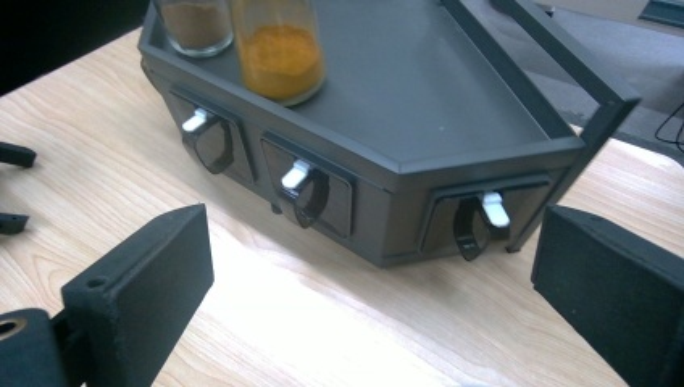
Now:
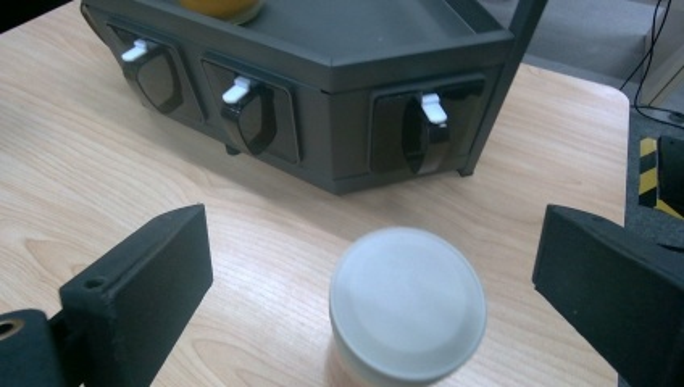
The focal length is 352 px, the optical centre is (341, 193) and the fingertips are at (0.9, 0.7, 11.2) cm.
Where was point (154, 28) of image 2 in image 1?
[215, 101]
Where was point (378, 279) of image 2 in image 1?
out of view
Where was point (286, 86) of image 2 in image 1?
[347, 178]
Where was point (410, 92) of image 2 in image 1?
[472, 193]
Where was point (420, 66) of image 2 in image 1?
[485, 170]
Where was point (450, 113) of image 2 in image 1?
[511, 212]
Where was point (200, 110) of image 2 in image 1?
[251, 172]
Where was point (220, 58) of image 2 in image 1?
[280, 141]
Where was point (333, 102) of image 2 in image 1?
[394, 200]
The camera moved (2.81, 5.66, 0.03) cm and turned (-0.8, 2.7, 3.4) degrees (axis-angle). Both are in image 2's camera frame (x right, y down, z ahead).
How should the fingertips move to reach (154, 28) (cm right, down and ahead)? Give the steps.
Same point in image 1: (215, 101)
Lens distortion: small
Corrected for the turn = (215, 101) rotated by (0.8, -2.7, -3.4) degrees = (190, 102)
Parallax in y = 102 - 28 = 74 px
Pixels from centre = 102 - 193 = -91 px
Depth = (focal length * move down - pixels from centre * move ahead) / parallax = (352 * 5.66 - (-91) * 0.03) / 74 = (1992.32 - (-2.73)) / 74 = 1995.05 / 74 = 27.0 cm
Right of the camera ~ -14.6 cm
Down from the camera ~ -12.8 cm
Offset = (right, down, depth) - fingertips = (-14.6, -12.8, 27.0) - (0.9, 0.7, 11.2) = (-15.5, -13.5, 15.8) cm
Between the fingers? no
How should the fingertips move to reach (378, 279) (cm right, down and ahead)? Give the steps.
Same point in image 1: out of view, so can't triangulate
Depth ~ 12.6 cm
Right of the camera = (x - centre x) * depth / focal length = (378 - 341) * 12.6 / 352 = 1.3 cm
Down from the camera = (y - centre y) * depth / focal length = (279 - 193) * 12.6 / 352 = 3.1 cm
Offset = (right, down, depth) - fingertips = (1.3, 3.1, 12.6) - (0.9, 0.7, 11.2) = (0.4, 2.4, 1.4) cm
Between the fingers? no
